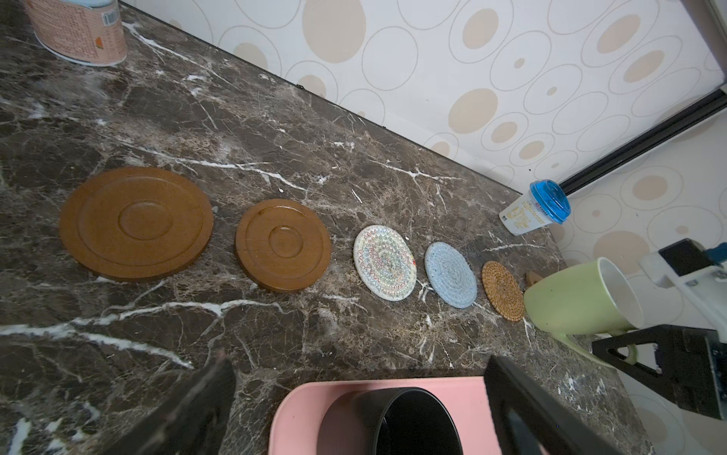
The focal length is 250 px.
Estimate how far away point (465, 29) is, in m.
0.44
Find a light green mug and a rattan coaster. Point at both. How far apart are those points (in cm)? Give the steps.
Light green mug: pixel (578, 298), depth ≈ 31.3 cm
Rattan coaster: pixel (504, 291), depth ≈ 46.9 cm
Offset in the image plane ≈ 2.9 cm
Depth offset = 46.9 − 31.3 = 15.6 cm
Straight-line distance = √(offset in the image plane² + depth offset²) = √(2.9² + 15.6²) = 15.9 cm
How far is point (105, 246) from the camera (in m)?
0.21
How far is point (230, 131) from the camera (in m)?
0.34
